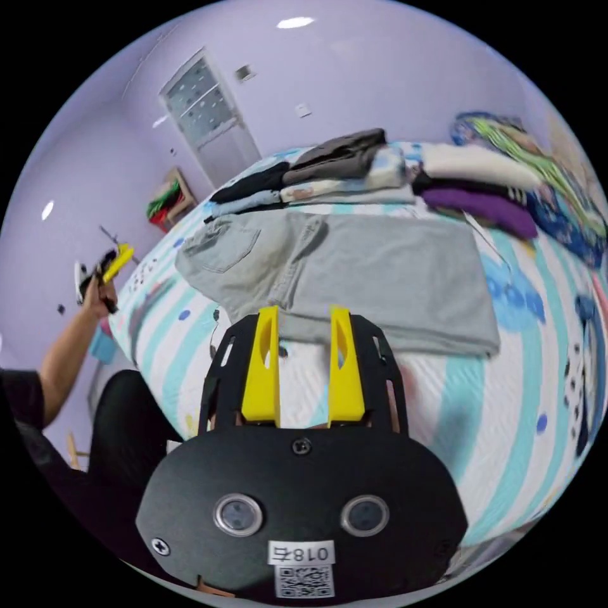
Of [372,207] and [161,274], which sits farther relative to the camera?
[161,274]

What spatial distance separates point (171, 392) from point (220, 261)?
0.935 feet

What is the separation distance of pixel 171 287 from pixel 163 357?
211 mm

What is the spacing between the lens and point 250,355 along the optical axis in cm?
8.1

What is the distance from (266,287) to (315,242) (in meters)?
0.13

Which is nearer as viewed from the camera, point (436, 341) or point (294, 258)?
point (436, 341)

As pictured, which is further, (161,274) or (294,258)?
(161,274)

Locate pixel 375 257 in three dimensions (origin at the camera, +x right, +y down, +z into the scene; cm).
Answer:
(11.9, -8.9, 28.0)

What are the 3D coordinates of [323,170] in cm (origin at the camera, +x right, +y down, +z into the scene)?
(4.5, -33.9, 35.6)

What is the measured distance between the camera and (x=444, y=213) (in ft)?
0.94

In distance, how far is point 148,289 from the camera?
1.513 feet

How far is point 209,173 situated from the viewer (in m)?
1.40

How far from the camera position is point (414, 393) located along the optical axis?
0.533 ft

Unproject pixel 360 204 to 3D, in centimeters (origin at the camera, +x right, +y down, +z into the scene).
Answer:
(13.6, -25.7, 38.1)

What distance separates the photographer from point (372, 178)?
331mm

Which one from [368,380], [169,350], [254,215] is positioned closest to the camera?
[368,380]

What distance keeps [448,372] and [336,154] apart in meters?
0.49

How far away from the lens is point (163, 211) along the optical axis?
4.666ft

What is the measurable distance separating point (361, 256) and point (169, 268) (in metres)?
0.59

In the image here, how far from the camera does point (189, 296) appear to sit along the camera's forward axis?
362mm

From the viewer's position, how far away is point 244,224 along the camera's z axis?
1.380ft

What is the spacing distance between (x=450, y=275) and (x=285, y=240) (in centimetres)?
30.6

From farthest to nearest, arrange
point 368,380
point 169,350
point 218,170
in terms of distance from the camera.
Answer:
point 218,170 → point 169,350 → point 368,380
